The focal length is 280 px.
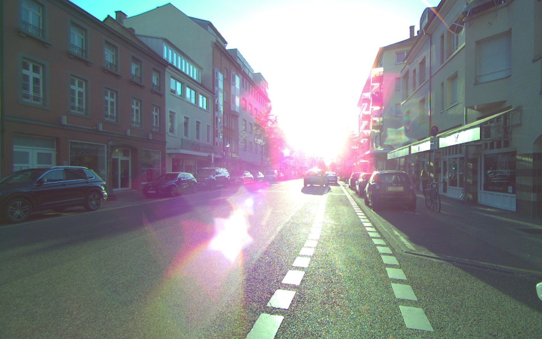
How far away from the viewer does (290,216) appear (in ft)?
29.4

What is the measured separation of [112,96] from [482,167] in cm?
2119

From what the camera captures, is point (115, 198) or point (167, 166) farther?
point (167, 166)

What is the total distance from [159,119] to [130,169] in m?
4.88

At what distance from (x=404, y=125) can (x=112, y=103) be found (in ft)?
75.3

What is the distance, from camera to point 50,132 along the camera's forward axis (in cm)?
1423

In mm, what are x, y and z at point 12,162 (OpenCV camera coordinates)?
(-11562, -307, 12887)

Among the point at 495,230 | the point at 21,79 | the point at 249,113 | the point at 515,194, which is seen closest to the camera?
the point at 495,230

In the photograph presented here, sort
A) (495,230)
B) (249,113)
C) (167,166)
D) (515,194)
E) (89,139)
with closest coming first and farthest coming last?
(495,230) → (515,194) → (89,139) → (167,166) → (249,113)

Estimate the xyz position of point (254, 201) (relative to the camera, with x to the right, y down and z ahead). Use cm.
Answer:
(-73, 135, 1246)

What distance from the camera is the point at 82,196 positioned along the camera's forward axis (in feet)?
34.7

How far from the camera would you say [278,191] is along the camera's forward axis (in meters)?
17.5

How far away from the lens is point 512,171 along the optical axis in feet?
32.3

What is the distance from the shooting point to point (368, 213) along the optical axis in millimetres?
9965

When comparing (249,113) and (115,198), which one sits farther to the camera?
(249,113)

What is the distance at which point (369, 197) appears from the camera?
1194 cm

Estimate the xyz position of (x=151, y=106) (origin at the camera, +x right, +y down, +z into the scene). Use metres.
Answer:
(-9.37, -4.77, 22.46)

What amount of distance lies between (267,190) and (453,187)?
10535 millimetres

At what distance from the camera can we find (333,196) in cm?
1508

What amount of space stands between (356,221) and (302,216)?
166cm

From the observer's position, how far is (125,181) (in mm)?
22707

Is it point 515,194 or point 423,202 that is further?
point 423,202

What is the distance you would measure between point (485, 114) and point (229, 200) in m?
11.6
